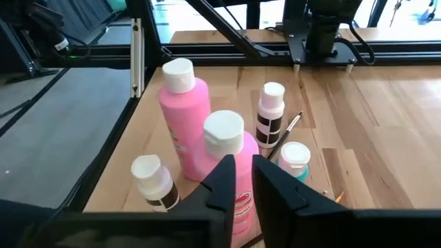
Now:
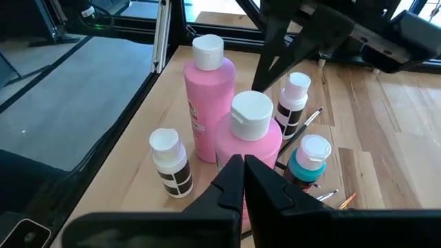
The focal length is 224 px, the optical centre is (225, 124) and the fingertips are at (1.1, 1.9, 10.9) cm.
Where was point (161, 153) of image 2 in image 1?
[144, 180]
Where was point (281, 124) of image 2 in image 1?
[263, 134]
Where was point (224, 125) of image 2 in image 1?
[200, 147]
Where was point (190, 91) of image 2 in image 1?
[167, 115]
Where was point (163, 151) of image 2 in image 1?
[146, 178]
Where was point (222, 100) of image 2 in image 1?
[198, 121]
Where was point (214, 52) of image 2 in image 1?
[184, 75]
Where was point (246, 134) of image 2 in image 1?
[221, 154]
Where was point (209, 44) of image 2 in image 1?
[178, 68]
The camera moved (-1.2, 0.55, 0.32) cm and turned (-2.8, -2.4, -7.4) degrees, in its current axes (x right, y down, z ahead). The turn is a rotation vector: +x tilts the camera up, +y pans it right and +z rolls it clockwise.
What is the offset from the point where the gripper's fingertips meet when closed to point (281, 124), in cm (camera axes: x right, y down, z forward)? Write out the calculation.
Same point in image 1: (263, 134)
Lens distortion: small
Corrected for the turn = (263, 134) rotated by (2.8, 2.4, 7.4) degrees = (272, 129)
Disparity in x = 272 − 281 = -9 px, too small to triangulate
Depth ≈ 30.7 cm
Right of the camera = (x − centre x) × depth / focal length = (281 − 225) × 30.7 / 224 = 7.7 cm
Down from the camera = (y − centre y) × depth / focal length = (124 − 124) × 30.7 / 224 = 0.0 cm
From the fingertips = (right, down, depth) − fingertips = (7.7, 0.0, 30.7) − (1.1, 1.9, 10.9) = (6.6, -1.9, 19.8) cm
If I closed now, would that point be between the fingertips? no
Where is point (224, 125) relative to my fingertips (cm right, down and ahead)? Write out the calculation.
Same point in image 1: (200, 147)
Lens distortion: small
Corrected for the turn = (200, 147) rotated by (2.8, 2.4, 7.4) degrees = (207, 133)
Disparity in x = 207 − 224 = -17 px
Pixels from centre = 207 − 225 = -18 px
Depth = (focal length × move right − pixels from centre × move ahead) / disparity = (224 × (-1.2) − (-18) × 0.32) / (-17) = (-268.8 − (-5.76)) / (-17) = -263.04 / (-17) = 15.5 cm
Right of the camera = (x − centre x) × depth / focal length = (224 − 225) × 15.5 / 224 = -0.1 cm
Down from the camera = (y − centre y) × depth / focal length = (125 − 124) × 15.5 / 224 = 0.1 cm
From the fingertips = (right, down, depth) − fingertips = (-0.1, 0.1, 15.5) − (1.1, 1.9, 10.9) = (-1.2, -1.8, 4.6) cm
If I closed now, would that point be between the fingertips? no
